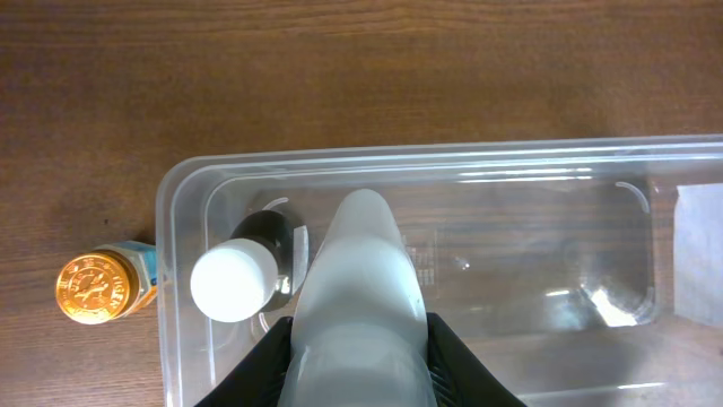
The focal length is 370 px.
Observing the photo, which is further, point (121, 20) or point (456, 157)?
point (121, 20)

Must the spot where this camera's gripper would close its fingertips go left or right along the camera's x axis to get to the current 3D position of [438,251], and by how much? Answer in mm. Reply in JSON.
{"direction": "right", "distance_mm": 55}

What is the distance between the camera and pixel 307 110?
0.838ft

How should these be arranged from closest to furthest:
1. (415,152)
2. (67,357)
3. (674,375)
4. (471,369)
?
(471,369) → (415,152) → (67,357) → (674,375)

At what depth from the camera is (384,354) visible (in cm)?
7.1

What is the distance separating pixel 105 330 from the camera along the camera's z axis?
0.245 meters

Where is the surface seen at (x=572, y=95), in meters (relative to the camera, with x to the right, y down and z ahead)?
(0.154, -0.080, 0.267)

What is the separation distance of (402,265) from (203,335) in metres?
0.131

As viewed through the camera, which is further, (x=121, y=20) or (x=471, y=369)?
(x=121, y=20)

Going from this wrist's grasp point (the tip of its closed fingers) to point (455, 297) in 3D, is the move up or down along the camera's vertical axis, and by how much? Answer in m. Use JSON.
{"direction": "down", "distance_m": 0.033}

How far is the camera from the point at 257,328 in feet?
0.823

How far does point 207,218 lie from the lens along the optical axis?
0.561 ft

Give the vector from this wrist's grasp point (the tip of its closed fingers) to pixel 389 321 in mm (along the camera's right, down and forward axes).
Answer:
(7, -9, -19)

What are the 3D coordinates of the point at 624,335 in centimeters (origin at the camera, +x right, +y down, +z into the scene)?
(19.2, 9.6, 26.7)

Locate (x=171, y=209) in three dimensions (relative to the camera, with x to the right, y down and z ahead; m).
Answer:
(-0.081, 0.002, 0.154)

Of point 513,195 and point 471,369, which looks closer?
point 471,369

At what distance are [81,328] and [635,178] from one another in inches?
15.94

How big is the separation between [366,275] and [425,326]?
0.73 inches

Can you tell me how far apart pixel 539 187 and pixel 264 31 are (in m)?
0.224

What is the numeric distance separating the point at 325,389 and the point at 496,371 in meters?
0.236

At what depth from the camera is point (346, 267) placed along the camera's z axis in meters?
0.081

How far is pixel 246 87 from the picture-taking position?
0.253 m

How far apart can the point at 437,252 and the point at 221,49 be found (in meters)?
0.207

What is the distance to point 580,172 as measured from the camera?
10.50 inches

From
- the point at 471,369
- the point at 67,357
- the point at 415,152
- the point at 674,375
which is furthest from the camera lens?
the point at 674,375

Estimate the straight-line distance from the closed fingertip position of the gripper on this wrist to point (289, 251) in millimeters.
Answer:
97

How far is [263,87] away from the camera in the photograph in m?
0.254
